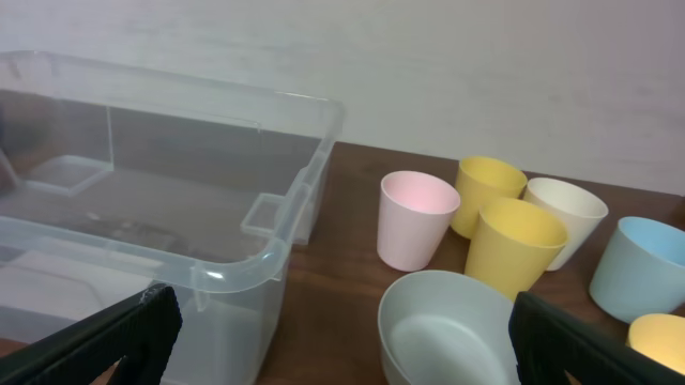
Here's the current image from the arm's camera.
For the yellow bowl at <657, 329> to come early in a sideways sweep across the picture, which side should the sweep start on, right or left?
right

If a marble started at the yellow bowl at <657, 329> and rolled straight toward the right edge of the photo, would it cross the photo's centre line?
no

